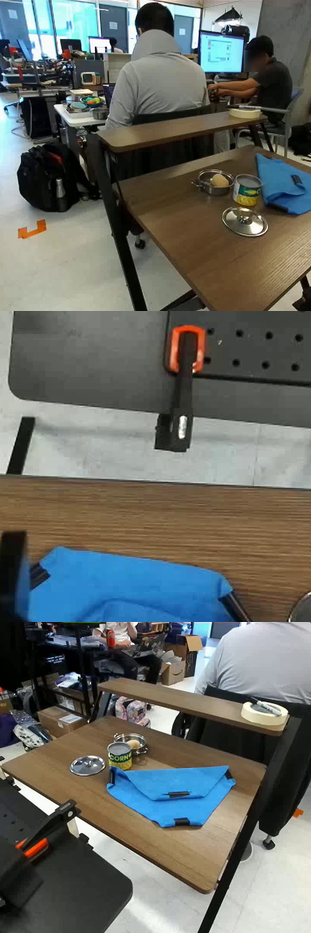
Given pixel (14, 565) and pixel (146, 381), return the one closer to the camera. pixel (14, 565)
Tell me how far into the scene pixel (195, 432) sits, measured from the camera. 1416 mm
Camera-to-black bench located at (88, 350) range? 555 mm
